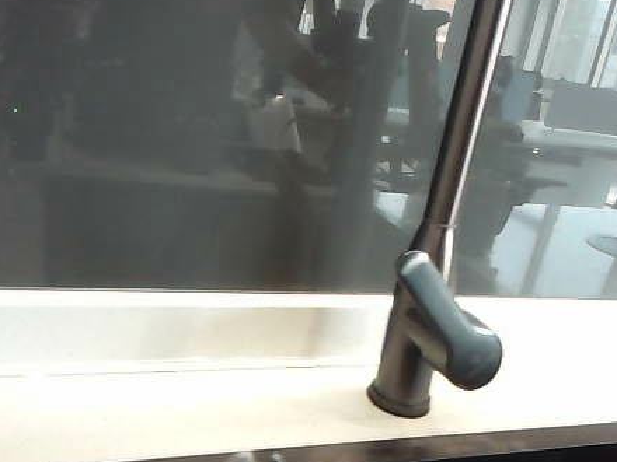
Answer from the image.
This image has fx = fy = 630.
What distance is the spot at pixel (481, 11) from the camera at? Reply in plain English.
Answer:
I'd estimate 15.8 inches.
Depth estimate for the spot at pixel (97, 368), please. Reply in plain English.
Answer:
Approximately 17.6 inches.
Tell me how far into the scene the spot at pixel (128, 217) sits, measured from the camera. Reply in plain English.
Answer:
I'd estimate 17.2 inches.
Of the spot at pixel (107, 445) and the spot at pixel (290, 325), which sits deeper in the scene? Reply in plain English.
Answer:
Looks like the spot at pixel (290, 325).
